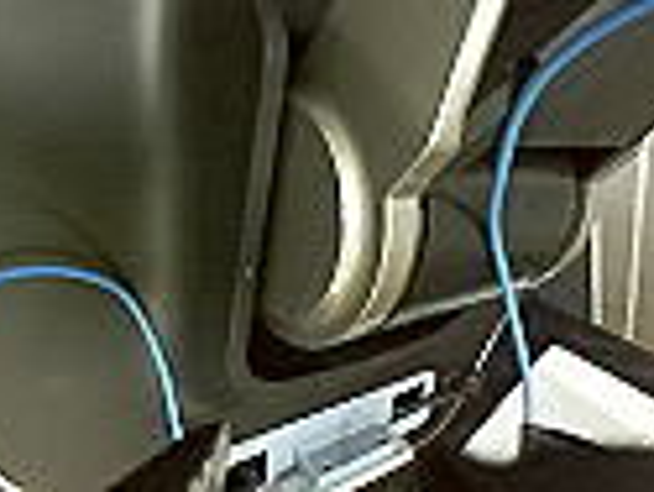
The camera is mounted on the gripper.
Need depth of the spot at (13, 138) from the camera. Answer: 166 mm
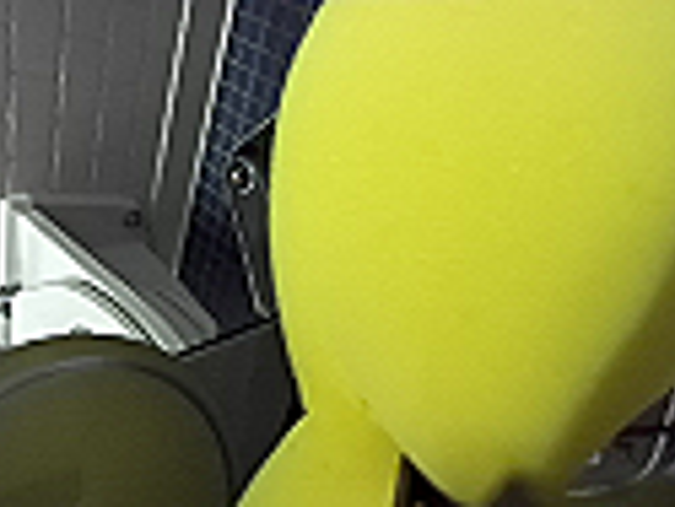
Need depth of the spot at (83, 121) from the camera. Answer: 977 mm
